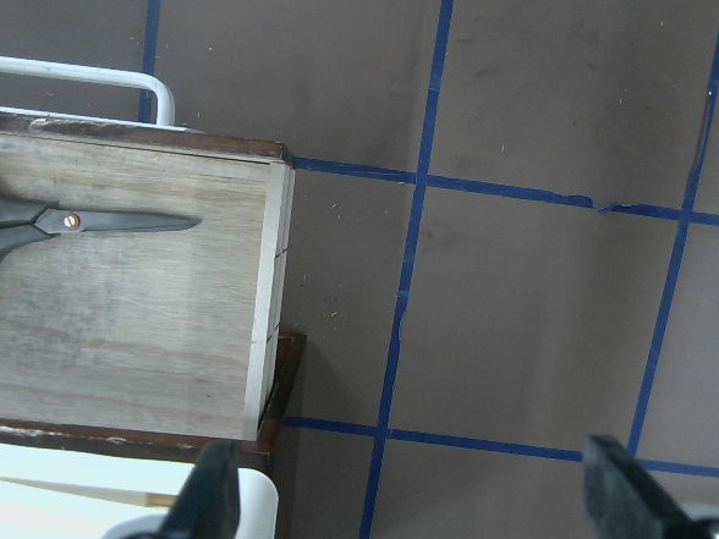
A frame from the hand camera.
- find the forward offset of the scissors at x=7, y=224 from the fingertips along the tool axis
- It's 0.215 metres.
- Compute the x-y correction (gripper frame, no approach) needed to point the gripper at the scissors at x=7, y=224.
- Move the gripper 0.247 metres to the left and 0.051 metres up.
